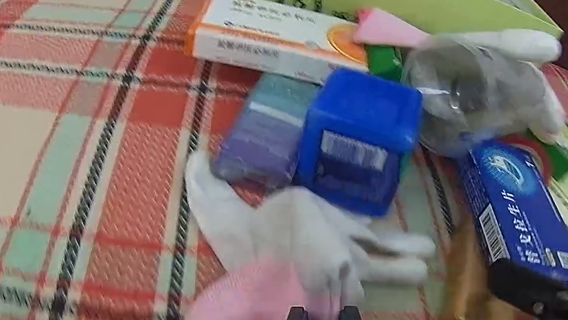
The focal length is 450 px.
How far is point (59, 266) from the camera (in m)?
0.17
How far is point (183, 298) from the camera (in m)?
0.18
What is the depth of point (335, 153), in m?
0.22
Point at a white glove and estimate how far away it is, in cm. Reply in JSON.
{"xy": [334, 250], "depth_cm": 17.4}
